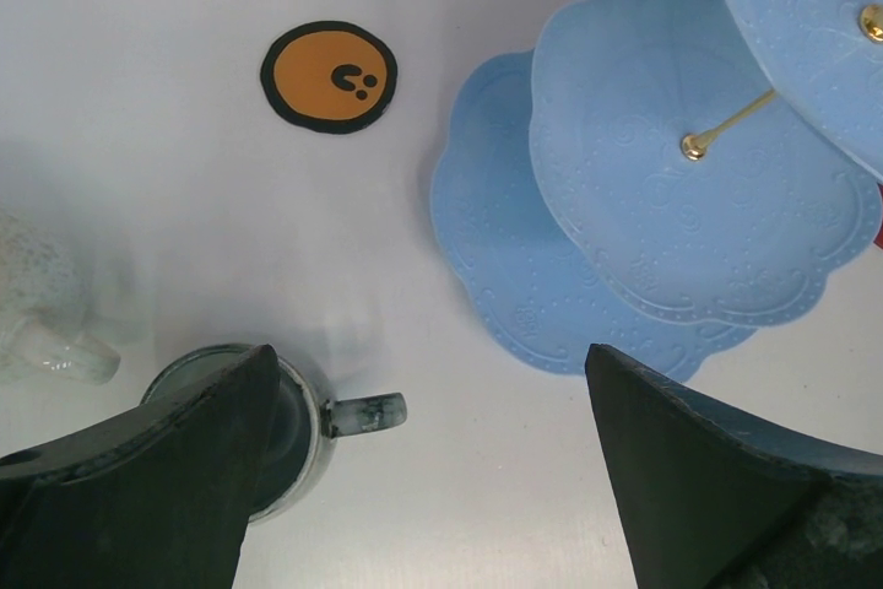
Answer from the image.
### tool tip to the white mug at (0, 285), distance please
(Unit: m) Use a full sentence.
The gap from the gripper tips to the white mug at (0, 285) is around 0.203m.

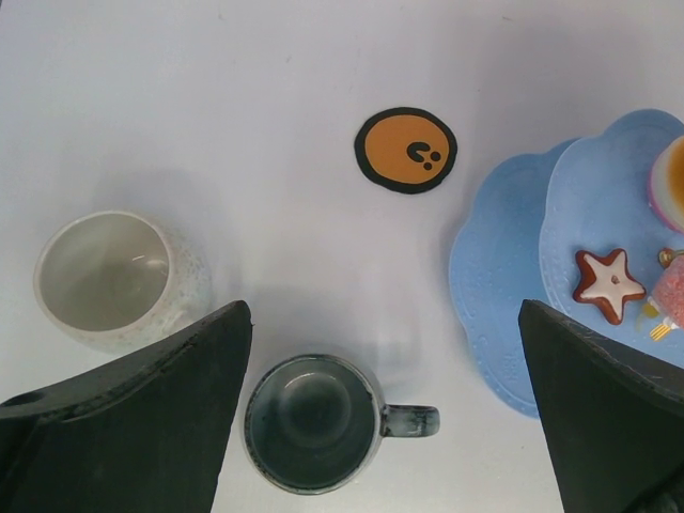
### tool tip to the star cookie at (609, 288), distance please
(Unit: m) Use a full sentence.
The gap from the gripper tips to the star cookie at (609, 288) is around 0.193m.

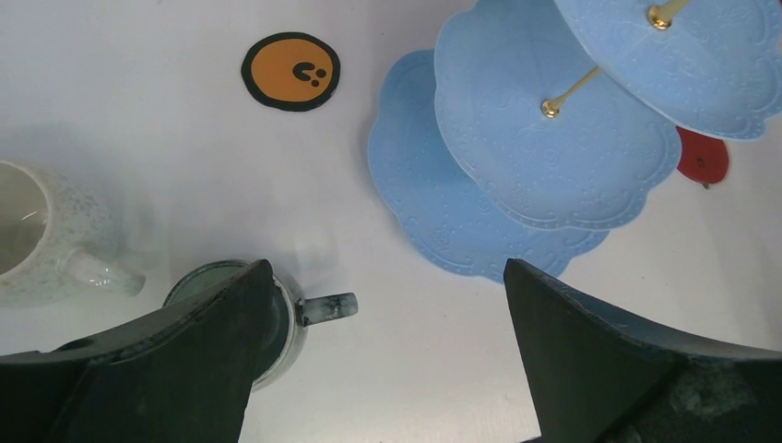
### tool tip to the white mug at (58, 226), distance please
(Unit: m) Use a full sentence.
The gap from the gripper tips to the white mug at (58, 226) is around 0.215m.

